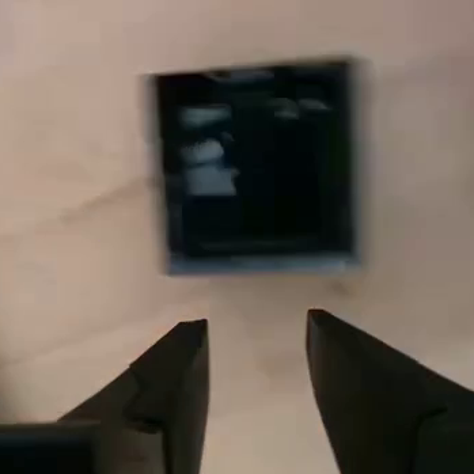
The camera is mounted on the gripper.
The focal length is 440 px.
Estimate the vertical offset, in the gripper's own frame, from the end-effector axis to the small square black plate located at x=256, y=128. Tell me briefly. You'd move 1.8 inches up.
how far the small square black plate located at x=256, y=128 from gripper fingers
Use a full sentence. The distance separating the small square black plate located at x=256, y=128 from the fingertips is 2.2 inches.
